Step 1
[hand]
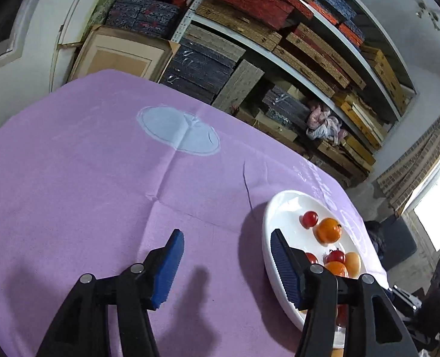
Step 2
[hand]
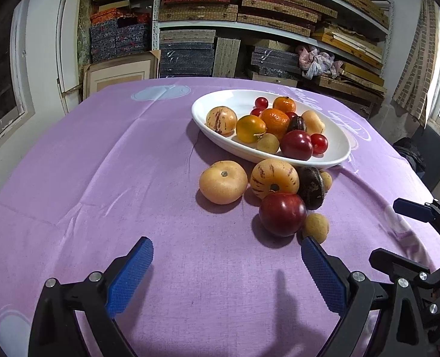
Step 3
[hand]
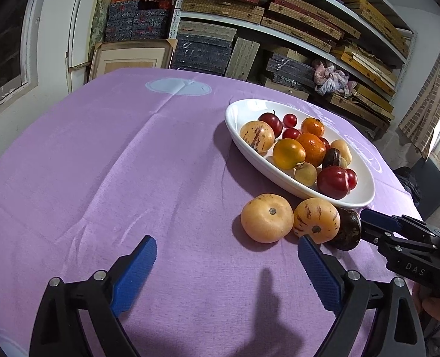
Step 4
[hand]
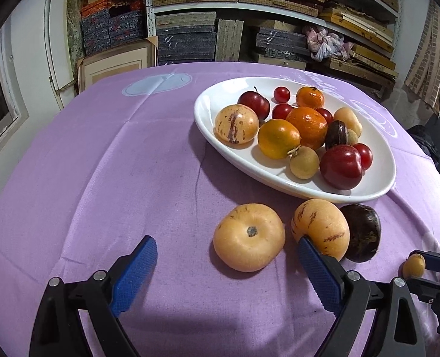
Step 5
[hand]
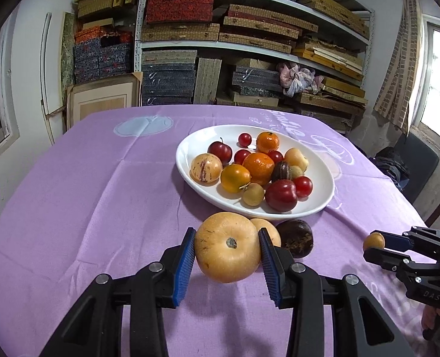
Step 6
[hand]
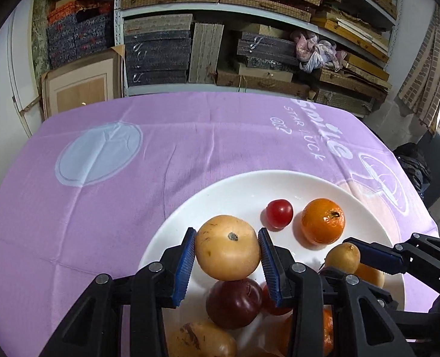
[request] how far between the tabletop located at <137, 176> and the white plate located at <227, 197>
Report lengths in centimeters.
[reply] ~12.2 cm
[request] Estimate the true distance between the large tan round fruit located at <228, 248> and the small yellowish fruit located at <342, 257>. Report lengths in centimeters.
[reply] approx 7.9 cm
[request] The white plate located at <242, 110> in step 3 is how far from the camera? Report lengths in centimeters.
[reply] It's about 28.6 cm away.
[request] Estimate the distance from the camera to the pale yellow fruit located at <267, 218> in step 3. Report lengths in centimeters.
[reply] Estimated at 13.8 cm.
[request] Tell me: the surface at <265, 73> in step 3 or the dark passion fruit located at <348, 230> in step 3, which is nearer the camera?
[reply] The dark passion fruit located at <348, 230> in step 3, it seems.
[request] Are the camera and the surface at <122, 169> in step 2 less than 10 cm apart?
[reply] No.
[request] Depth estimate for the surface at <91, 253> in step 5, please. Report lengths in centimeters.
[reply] It's 16.1 cm away.
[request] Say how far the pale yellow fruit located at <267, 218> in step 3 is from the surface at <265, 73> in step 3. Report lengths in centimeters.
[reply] Close to 136.2 cm.
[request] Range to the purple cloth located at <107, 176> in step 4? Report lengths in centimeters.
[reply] About 17.1 cm.
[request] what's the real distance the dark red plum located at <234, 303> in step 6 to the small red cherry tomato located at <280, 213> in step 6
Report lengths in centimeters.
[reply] Close to 9.3 cm.
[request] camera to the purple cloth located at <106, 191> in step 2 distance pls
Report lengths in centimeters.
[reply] 18.0 cm, roughly.
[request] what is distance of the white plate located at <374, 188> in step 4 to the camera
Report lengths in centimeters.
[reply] Roughly 13.1 cm.
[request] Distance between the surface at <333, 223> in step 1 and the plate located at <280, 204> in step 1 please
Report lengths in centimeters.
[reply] Somewhere around 11.6 cm.
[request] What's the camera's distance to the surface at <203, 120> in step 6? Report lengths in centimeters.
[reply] Looks like 31.4 cm.
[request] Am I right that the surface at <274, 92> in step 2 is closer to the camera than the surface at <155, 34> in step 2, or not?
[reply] Yes.
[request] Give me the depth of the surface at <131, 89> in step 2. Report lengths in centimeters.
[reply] About 48.9 cm.
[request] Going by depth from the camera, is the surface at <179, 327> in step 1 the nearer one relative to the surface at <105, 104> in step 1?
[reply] Yes.
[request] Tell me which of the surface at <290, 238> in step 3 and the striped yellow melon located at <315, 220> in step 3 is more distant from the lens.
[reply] The surface at <290, 238> in step 3 is farther.
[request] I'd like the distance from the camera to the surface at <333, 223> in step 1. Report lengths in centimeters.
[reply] Depth: 26.7 cm.
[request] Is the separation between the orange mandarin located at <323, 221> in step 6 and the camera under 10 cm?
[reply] No.
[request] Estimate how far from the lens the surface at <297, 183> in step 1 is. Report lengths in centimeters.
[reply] The depth is 42.1 cm.
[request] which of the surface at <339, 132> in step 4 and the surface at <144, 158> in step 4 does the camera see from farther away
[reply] The surface at <144, 158> in step 4 lies farther out.
